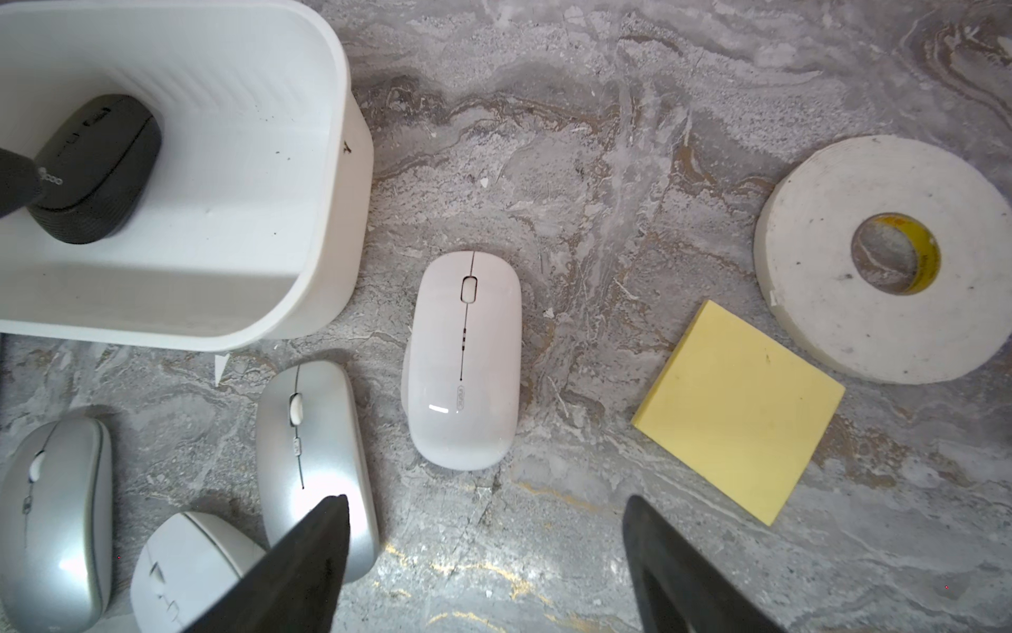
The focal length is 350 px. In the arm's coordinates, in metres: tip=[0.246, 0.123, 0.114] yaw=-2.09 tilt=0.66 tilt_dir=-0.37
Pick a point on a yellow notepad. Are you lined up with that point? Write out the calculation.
Yellow notepad: pixel (739, 405)
Where the gripper would land if lowered straight down: (508, 453)
Error right in the image ≈ 0.118 m
Error up in the image ≈ 0.023 m
Image right, in the arm's axes = (cos(yaw), sin(yaw)) = (cos(-2.09), sin(-2.09)) = (-0.496, -0.868)
Image up, in the arm's axes = (-sin(yaw), cos(yaw)) = (0.868, -0.496)
Move = error right × image right + error up × image up = 0.118 × (-0.496, -0.868) + 0.023 × (0.868, -0.496) = (-0.039, -0.114) m
Target = tip + move = (0.246, 0.123) + (-0.039, -0.114) = (0.207, 0.009) m
Length of the move = √((-0.039)² + (-0.114)²) = 0.120 m
Lined up (within 0.02 m)? 0.120 ≥ 0.02, so no
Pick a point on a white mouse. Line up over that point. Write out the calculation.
White mouse: pixel (461, 357)
Where the gripper would land if lowered straight down: (508, 453)
Error right in the image ≈ -0.022 m
Error up in the image ≈ 0.045 m
Image right, in the arm's axes = (cos(yaw), sin(yaw)) = (cos(-2.09), sin(-2.09)) = (-0.496, -0.868)
Image up, in the arm's axes = (-sin(yaw), cos(yaw)) = (0.868, -0.496)
Move = error right × image right + error up × image up = -0.022 × (-0.496, -0.868) + 0.045 × (0.868, -0.496) = (0.050, -0.003) m
Target = tip + move = (0.246, 0.123) + (0.050, -0.003) = (0.296, 0.120) m
Length of the move = √(0.050² + (-0.003)²) = 0.050 m
Lined up to begin with (within 0.02 m)? 0.050 ≥ 0.02, so no
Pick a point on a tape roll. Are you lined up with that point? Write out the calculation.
Tape roll: pixel (813, 207)
Where the gripper would land if lowered straight down: (508, 453)
Error right in the image ≈ 0.166 m
Error up in the image ≈ 0.120 m
Image right, in the arm's axes = (cos(yaw), sin(yaw)) = (cos(-2.09), sin(-2.09)) = (-0.496, -0.868)
Image up, in the arm's axes = (-sin(yaw), cos(yaw)) = (0.868, -0.496)
Move = error right × image right + error up × image up = 0.166 × (-0.496, -0.868) + 0.120 × (0.868, -0.496) = (0.022, -0.204) m
Target = tip + move = (0.246, 0.123) + (0.022, -0.204) = (0.268, -0.081) m
Length of the move = √(0.022² + (-0.204)²) = 0.205 m
Lined up (within 0.02 m)? 0.205 ≥ 0.02, so no
